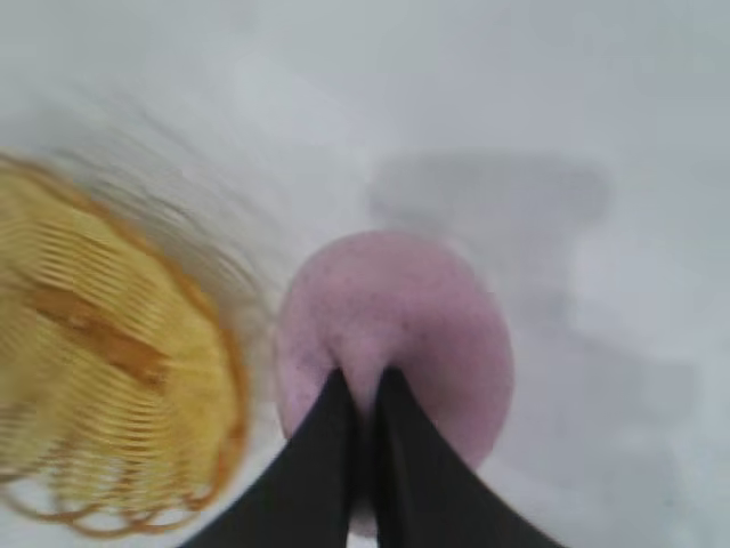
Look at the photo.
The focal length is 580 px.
### Is the distance from the camera to the spot at pixel (651,414) greater than the distance to the spot at pixel (122,188)? Answer yes or no.
no

### Need depth of the spot at pixel (137,75) from the camera. Give it in centimetres.
24.4 cm

### Looking at this photo, what's the depth of the spot at pixel (712,171)? Give it in centimetres.
20.4 cm

### In three-dimensional space, how far apart are the spot at pixel (122,188) and the spot at pixel (597,112)? Give it in centimetres.
18.9 cm

### How far is the spot at pixel (597,112) from where the picture was taken? Give it in centimetres.
21.0 cm

